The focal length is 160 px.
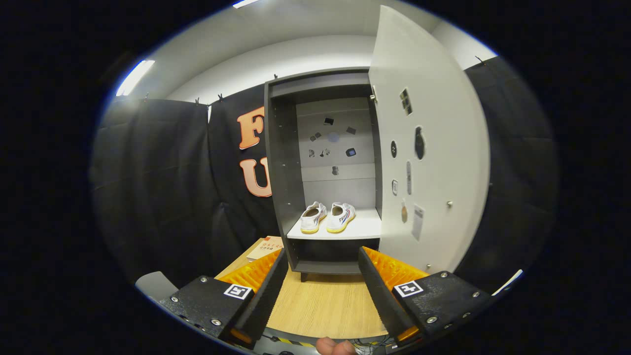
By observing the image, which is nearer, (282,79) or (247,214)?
(282,79)

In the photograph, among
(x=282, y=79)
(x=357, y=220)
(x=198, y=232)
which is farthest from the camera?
(x=198, y=232)

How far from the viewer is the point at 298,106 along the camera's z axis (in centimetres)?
70.2

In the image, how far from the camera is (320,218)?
2.021 feet

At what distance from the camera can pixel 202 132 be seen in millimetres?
937

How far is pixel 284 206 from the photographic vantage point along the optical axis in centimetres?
54.5

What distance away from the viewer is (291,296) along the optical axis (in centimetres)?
48.1

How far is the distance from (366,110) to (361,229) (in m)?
0.59

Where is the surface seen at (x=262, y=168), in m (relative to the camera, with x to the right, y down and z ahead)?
(-0.357, -0.111, 0.948)

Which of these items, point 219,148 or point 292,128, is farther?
point 219,148

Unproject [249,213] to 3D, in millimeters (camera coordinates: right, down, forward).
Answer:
(-497, 239, 1042)

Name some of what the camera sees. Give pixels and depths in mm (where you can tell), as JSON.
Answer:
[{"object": "white shelf", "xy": [365, 229], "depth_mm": 518}, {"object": "small knob", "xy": [448, 203]}]

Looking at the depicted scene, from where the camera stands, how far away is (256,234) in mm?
1062

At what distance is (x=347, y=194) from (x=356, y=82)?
1.776 ft

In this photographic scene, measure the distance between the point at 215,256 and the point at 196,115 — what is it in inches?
49.23

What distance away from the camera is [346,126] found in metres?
0.69

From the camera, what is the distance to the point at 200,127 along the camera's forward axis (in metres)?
0.92

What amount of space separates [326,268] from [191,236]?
3.071 feet
